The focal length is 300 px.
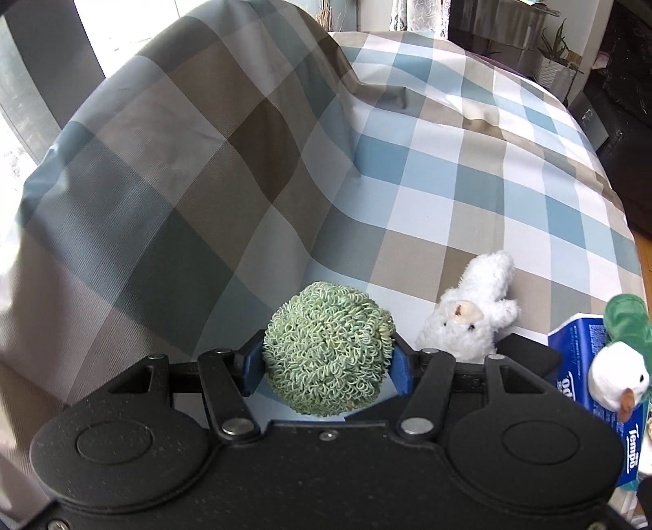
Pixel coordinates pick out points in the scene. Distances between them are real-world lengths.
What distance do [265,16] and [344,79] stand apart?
6.33 inches

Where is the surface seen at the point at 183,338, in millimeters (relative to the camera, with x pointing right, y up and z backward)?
(-81, -40, -152)

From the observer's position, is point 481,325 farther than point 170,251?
Yes

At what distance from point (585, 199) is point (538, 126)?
0.498 feet

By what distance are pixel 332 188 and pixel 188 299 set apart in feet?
0.598

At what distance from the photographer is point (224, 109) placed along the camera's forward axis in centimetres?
17.2

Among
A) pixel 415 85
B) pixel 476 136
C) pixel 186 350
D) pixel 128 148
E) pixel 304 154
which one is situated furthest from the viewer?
pixel 415 85

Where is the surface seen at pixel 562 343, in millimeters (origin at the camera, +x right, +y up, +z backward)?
(196, -65, -195)

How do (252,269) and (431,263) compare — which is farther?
(431,263)

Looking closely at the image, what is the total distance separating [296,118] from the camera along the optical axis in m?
0.238

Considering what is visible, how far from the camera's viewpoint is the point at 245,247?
0.195m

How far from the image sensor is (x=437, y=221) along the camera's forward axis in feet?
0.945

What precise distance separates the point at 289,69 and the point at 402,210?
175 millimetres

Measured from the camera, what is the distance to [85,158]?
0.104 meters

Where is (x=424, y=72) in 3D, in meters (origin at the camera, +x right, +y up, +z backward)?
(0.150, 0.304, -0.392)

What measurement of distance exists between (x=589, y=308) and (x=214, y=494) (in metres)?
0.351

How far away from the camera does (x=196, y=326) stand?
0.161 metres

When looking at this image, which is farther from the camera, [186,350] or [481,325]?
[481,325]

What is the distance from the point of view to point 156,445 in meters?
0.048

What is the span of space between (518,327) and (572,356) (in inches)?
2.44

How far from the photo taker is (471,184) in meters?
0.307

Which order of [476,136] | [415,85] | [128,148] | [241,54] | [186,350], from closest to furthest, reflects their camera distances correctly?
[128,148], [186,350], [241,54], [476,136], [415,85]

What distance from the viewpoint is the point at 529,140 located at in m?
0.343
